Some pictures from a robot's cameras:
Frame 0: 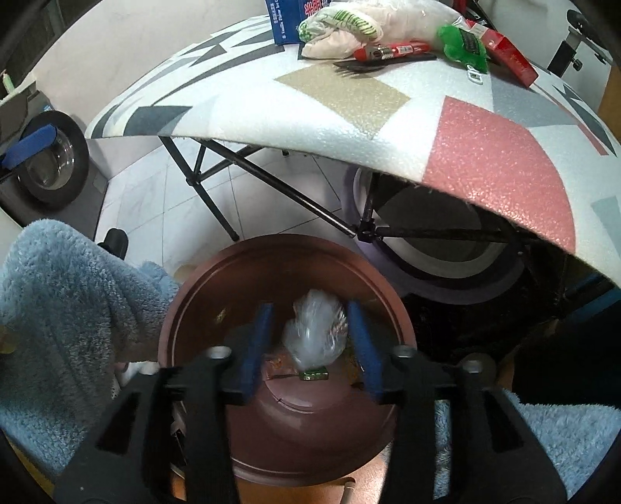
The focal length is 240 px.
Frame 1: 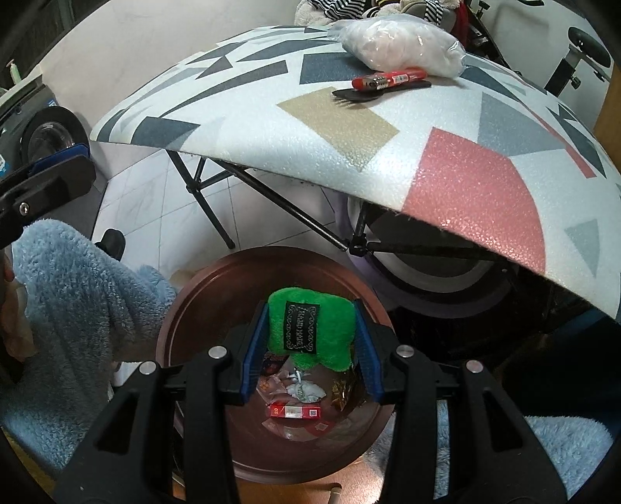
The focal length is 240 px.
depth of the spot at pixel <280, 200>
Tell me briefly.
About 0.335 meters.
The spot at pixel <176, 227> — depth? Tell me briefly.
0.754 meters.
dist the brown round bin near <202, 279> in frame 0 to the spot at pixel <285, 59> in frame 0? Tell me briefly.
Around 0.234 meters, point to point.
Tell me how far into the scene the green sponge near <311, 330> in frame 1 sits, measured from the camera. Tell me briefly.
Its depth is about 0.104 meters.
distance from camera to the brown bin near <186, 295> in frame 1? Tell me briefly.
0.246 meters, roughly.
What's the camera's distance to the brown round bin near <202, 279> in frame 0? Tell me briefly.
0.245 meters from the camera.
